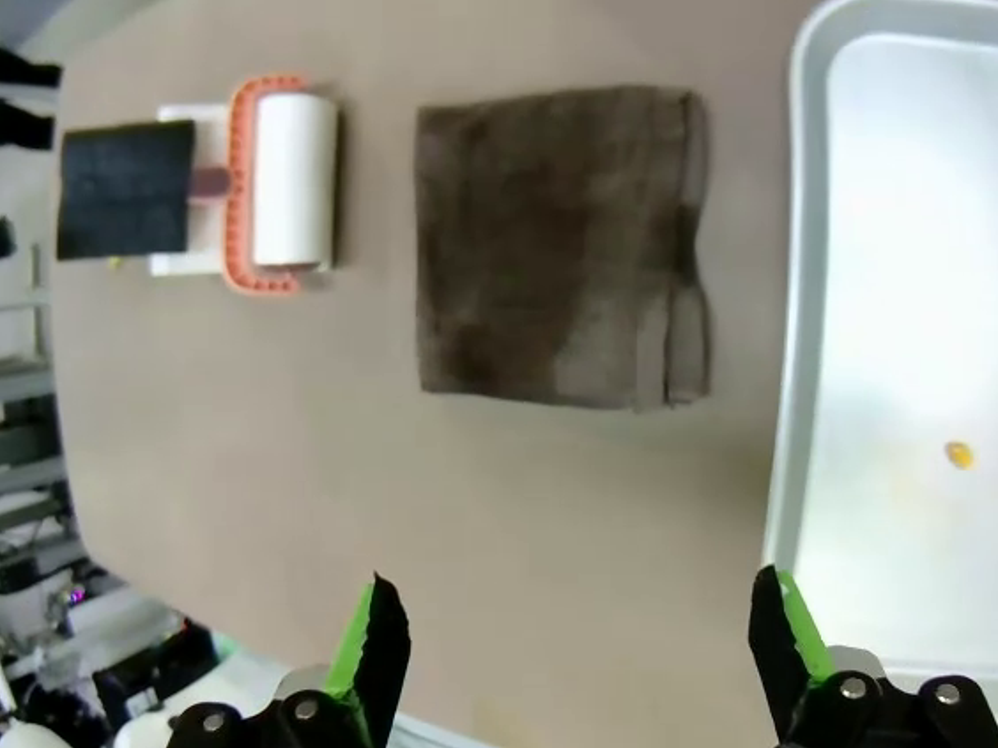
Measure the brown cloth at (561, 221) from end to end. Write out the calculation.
Actual size ≈ 16.3 cm
Endpoints: (561, 92), (561, 404)
Size in the image = 404 − 92 = 312 px
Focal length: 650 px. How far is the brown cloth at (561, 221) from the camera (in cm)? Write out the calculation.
Depth = focal length × actual size / size in the image = 650 × 16.3 / 312 = 34.0 cm
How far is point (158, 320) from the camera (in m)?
0.489
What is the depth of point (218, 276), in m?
0.447
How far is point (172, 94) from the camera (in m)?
0.447
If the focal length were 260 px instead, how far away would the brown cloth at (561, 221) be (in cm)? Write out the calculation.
Depth = focal length × actual size / size in the image = 260 × 16.3 / 312 = 13.6 cm
